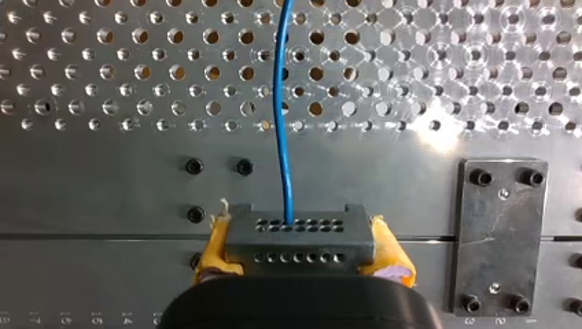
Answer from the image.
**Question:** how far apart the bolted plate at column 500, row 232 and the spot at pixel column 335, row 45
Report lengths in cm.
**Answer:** They're about 14.9 cm apart.

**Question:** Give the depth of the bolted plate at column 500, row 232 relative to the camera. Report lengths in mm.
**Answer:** Roughly 251 mm from the viewpoint.

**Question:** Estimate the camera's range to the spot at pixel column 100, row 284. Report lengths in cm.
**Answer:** Roughly 26.2 cm.

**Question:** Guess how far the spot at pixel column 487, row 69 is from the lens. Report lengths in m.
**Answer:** Close to 0.238 m.

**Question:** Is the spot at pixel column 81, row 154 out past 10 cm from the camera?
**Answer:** yep

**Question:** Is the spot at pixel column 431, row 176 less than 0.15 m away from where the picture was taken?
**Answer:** nope

